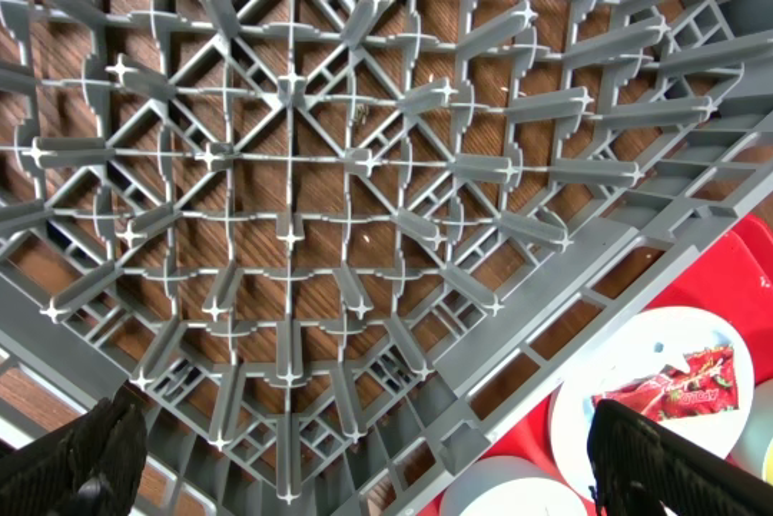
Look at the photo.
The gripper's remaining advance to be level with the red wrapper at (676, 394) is 8.4 inches.
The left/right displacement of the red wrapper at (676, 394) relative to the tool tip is 9.7 inches right.
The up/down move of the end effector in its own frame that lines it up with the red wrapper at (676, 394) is 7.4 inches down.
